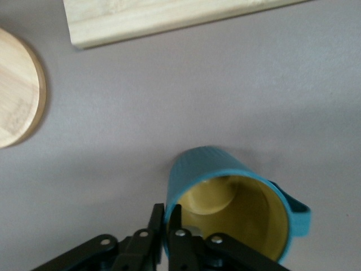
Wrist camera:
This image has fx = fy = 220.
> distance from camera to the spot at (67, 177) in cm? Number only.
24.6
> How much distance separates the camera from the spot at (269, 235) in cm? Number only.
16.2
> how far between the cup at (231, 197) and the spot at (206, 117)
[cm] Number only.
8.5
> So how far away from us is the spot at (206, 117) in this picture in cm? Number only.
22.3
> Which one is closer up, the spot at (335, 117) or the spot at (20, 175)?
spot at (335, 117)
